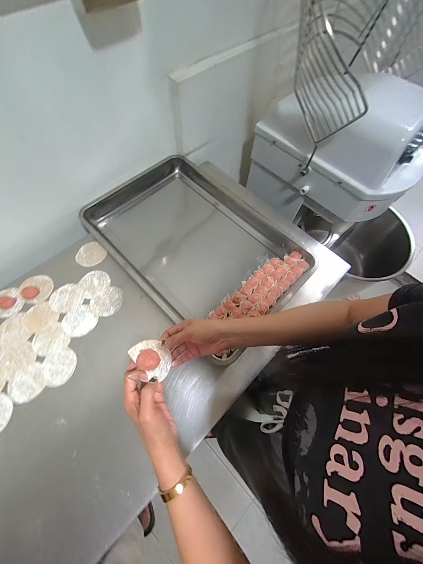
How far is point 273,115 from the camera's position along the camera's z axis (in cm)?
70.9

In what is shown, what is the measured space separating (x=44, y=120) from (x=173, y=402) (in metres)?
0.732

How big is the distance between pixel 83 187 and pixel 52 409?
1.954 feet

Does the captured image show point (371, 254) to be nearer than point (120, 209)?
No

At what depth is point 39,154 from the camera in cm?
58.3

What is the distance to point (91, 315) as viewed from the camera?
53.9 cm

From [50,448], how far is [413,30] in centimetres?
152.3

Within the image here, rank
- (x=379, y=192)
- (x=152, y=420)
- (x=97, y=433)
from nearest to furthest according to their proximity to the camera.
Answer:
(x=152, y=420)
(x=97, y=433)
(x=379, y=192)

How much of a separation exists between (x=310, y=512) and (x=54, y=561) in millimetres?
475

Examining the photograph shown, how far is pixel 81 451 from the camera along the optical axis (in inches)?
16.82

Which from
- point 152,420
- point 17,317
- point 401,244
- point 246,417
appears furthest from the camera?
point 246,417

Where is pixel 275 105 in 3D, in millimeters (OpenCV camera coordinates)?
(213, -590, 724)

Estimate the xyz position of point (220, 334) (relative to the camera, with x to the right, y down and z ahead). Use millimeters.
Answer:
(15, 88, 365)

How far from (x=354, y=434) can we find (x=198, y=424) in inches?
14.05

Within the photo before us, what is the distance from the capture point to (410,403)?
0.540 feet

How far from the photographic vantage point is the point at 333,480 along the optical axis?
169 millimetres

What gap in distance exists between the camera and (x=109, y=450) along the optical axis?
1.417ft

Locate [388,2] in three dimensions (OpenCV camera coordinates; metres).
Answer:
(0.491, -0.774, 0.600)

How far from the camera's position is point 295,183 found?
0.767 m

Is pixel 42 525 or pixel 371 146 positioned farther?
pixel 371 146

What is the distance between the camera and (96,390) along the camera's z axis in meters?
0.479

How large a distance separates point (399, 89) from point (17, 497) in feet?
4.282
